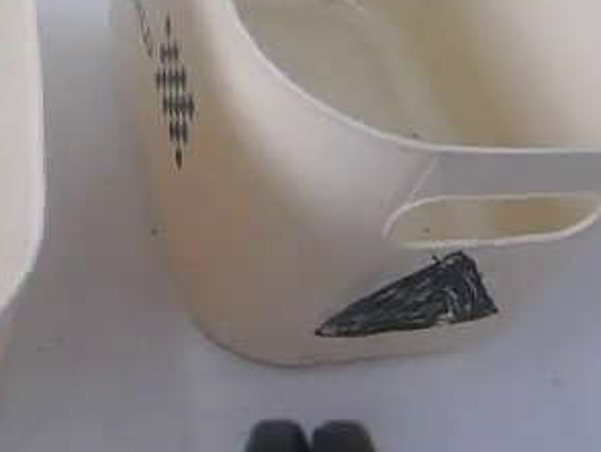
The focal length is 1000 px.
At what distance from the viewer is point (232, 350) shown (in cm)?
38.1

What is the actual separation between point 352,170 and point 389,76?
0.24 meters

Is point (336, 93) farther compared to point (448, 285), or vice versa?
point (336, 93)

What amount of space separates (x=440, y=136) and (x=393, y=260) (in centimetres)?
17.5

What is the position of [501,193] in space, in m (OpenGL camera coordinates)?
(0.057, 0.009, -0.284)

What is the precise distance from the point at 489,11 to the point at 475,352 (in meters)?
0.15

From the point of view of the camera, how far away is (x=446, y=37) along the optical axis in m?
0.48

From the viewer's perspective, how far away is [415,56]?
19.80 inches

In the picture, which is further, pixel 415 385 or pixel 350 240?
pixel 415 385

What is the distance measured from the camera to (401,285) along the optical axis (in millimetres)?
336

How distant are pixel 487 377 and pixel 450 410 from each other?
0.083ft

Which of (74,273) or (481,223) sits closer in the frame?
(481,223)

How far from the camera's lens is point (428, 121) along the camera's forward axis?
0.49m

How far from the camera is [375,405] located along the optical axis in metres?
0.39

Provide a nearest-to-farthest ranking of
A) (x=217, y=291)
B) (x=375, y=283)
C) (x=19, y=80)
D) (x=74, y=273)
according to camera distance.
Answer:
(x=19, y=80) < (x=375, y=283) < (x=217, y=291) < (x=74, y=273)

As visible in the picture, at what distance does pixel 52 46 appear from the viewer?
1.478ft

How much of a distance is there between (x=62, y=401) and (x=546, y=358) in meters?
0.20

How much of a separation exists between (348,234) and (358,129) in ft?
0.14

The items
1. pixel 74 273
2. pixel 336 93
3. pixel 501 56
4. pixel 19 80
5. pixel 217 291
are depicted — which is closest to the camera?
pixel 19 80

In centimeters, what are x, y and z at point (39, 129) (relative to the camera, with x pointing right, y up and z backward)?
(-6.0, 2.2, -23.0)

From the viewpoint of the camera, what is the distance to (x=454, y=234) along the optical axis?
12.91 inches

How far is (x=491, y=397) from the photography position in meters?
0.41

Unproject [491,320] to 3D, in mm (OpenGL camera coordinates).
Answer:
(74, -36, -388)
